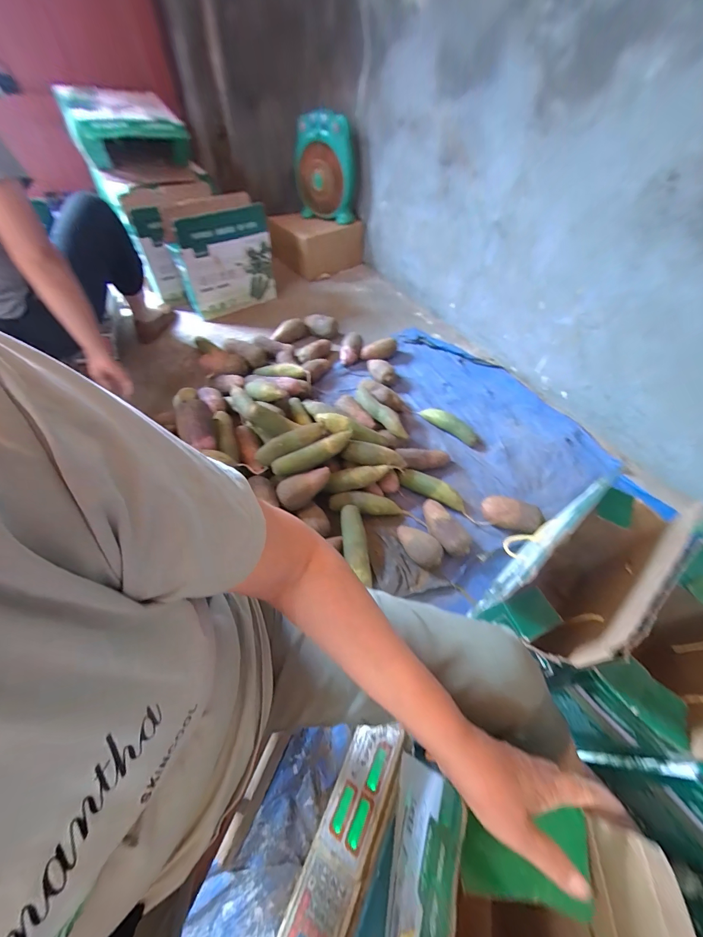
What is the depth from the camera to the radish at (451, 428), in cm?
110.3
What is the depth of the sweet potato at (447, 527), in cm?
86.3
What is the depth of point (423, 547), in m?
0.798
